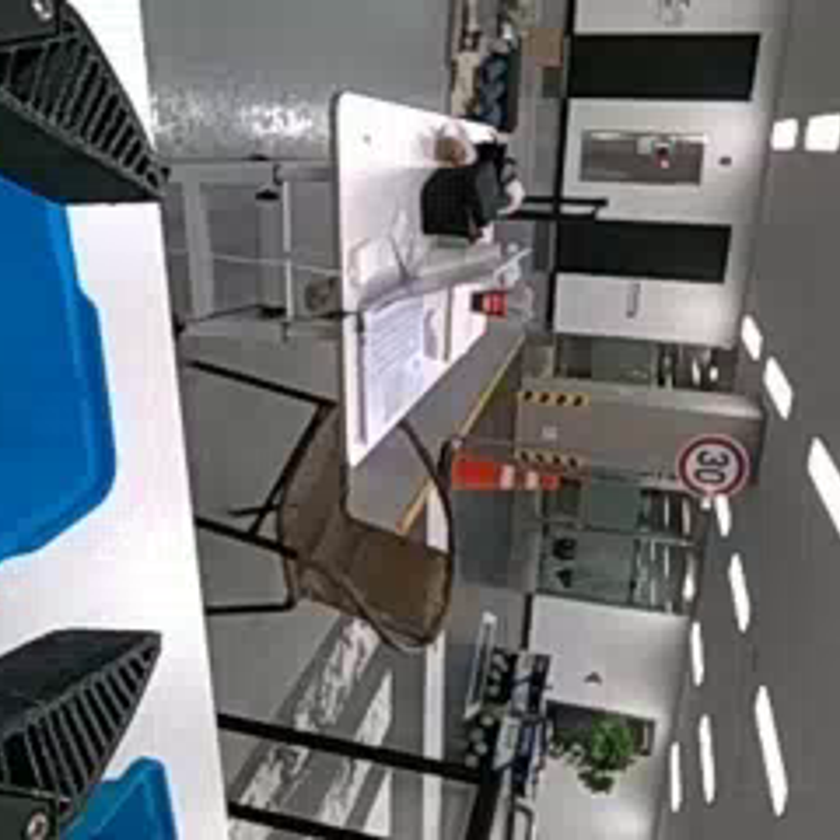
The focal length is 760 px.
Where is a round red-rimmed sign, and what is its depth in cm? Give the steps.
Pixel: (712, 456)
Endpoints: (680, 465), (750, 465)
Span in pixels = 750 - 680 = 70 px
Real span ≈ 44.1 cm
Distance = focal length × real span / span in pixels = 760 × 44.1 / 70 = 478.8 cm
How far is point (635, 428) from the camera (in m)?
8.205
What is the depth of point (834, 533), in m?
5.136
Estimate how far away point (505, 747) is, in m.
7.914
